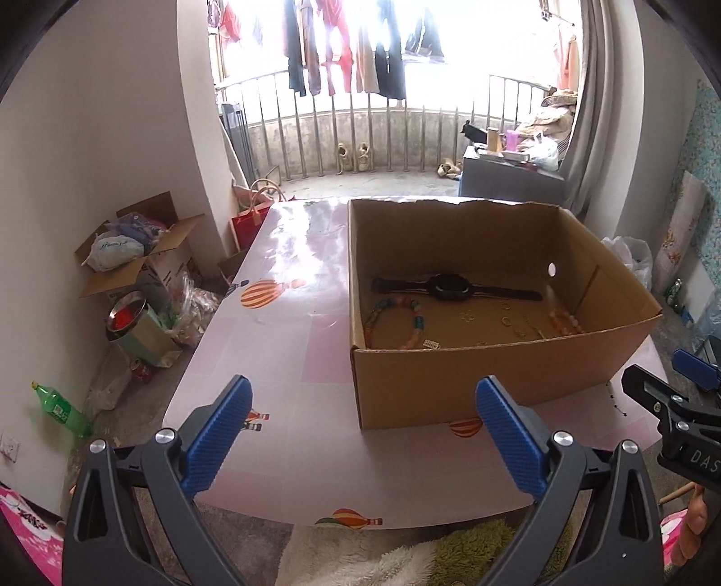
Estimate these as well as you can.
[INFO] depth at the spot at pixel (576, 338): 14.7 cm.
[INFO] camera range to the spot at pixel (570, 153): 109.6 cm.
[INFO] the spot at pixel (490, 320) camera distance: 30.7 cm.
[INFO] nearer item, the spot at pixel (212, 369) vs the spot at pixel (468, 387): The spot at pixel (468, 387).
[INFO] lens-to-spot at pixel (278, 223) distance: 52.1 cm.
[INFO] estimated 3D distance, the spot at pixel (576, 338) to the spot at pixel (271, 121): 238.2 cm.
[INFO] camera-to-spot at pixel (271, 121) distance: 179.4 cm.
[INFO] Euclidean distance the spot at pixel (468, 387) to the spot at pixel (570, 153): 175.8 cm.
